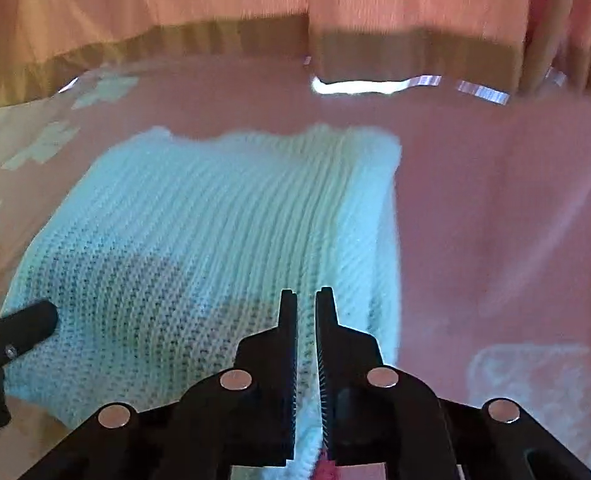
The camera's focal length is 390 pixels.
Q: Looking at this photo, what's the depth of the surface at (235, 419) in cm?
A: 7.4 centimetres
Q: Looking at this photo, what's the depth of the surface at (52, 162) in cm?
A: 40.4 centimetres
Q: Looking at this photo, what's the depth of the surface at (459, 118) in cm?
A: 38.7 centimetres
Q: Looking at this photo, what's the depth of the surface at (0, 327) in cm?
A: 12.5 centimetres
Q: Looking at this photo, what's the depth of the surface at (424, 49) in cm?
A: 41.4 centimetres
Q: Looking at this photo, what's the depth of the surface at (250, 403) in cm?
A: 7.9 centimetres
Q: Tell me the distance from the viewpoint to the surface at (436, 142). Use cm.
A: 36.2 centimetres
